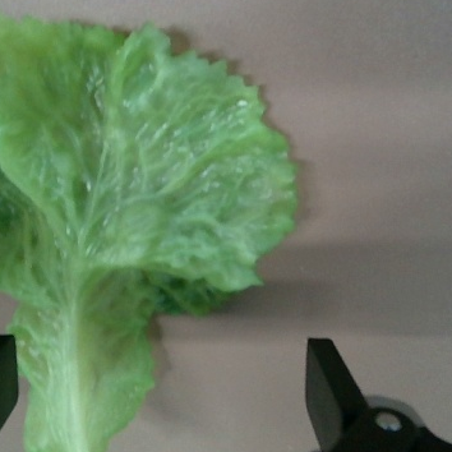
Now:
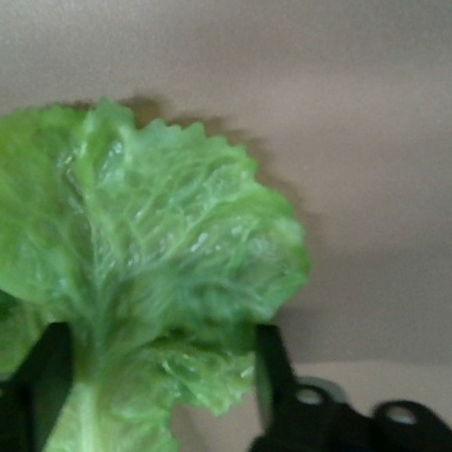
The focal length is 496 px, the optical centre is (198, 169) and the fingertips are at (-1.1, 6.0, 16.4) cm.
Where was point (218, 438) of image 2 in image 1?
[183, 354]
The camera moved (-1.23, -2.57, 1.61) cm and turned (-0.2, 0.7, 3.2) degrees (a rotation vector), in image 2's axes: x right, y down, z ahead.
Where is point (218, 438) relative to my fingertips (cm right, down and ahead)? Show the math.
Match in image 1: (183, 354)
Lens distortion: small
Without the rotation = (183, 354) rotated by (0.2, -0.7, -3.2) degrees = (187, 353)
Parallax in y = 353 - 438 = -85 px
Pixels from centre = 353 - 169 = 184 px
Depth = (focal length * move down - pixels from centre * move ahead) / parallax = (496 * (-2.57) - 184 * 1.61) / (-85) = (-1274.72 - 296.24) / (-85) = -1570.96 / (-85) = 18.5 cm
Right of the camera = (x - centre x) * depth / focal length = (218 - 198) * 18.5 / 496 = 0.7 cm
Down from the camera = (y - centre y) * depth / focal length = (438 - 169) * 18.5 / 496 = 10.0 cm
Offset = (right, down, depth) - fingertips = (0.7, 10.0, 18.5) - (-1.1, 6.0, 16.4) = (1.8, 4.0, 2.1) cm
Between the fingers? no
